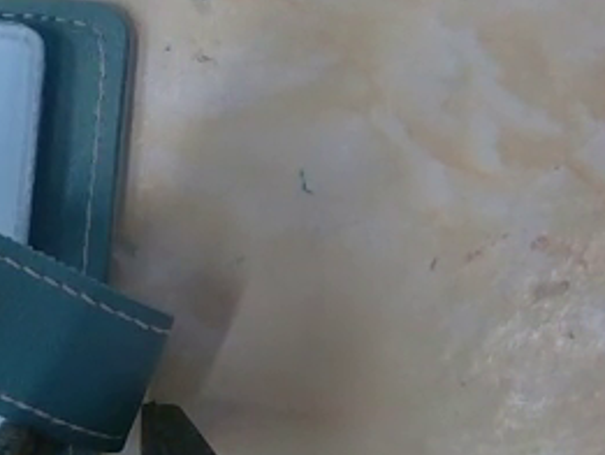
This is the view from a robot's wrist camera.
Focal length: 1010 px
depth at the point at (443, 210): 0.142 m.
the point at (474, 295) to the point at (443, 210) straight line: 0.013 m.
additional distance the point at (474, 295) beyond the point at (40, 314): 0.022 m.
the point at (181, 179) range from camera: 0.143 m.
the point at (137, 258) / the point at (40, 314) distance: 0.025 m.
